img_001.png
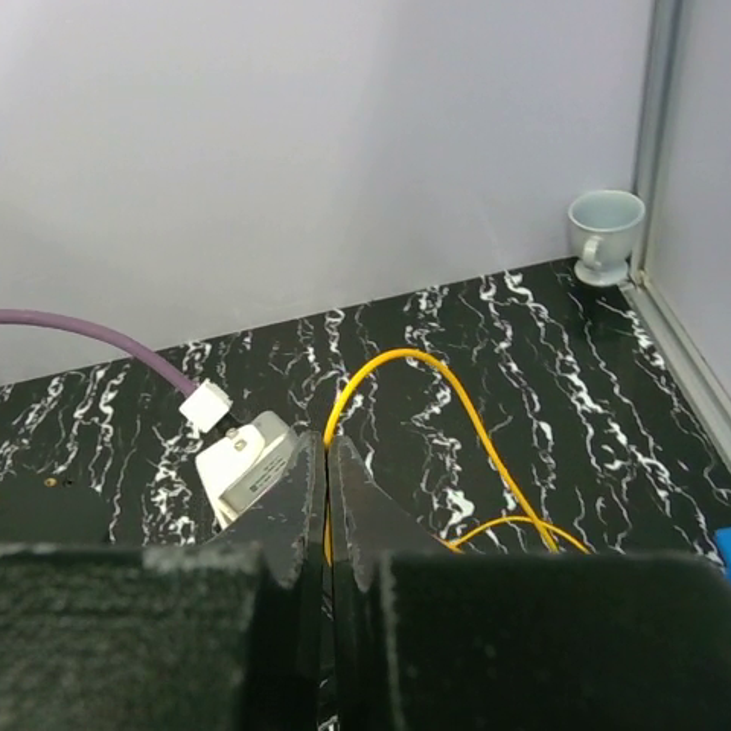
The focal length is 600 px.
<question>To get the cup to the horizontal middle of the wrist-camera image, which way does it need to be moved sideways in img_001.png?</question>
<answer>left</answer>
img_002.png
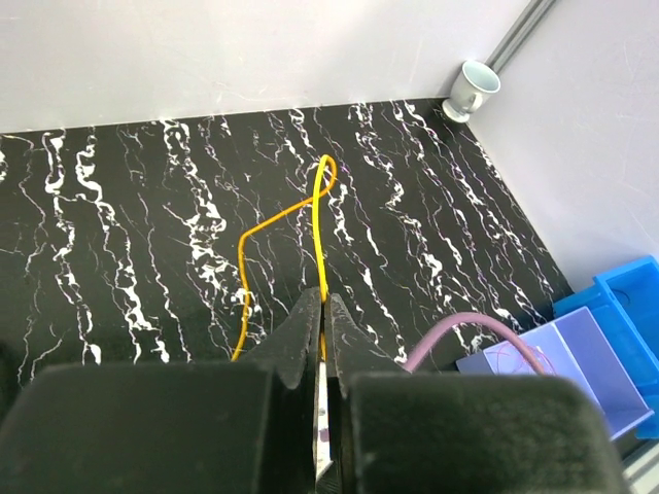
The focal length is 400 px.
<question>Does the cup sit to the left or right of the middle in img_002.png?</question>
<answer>right</answer>
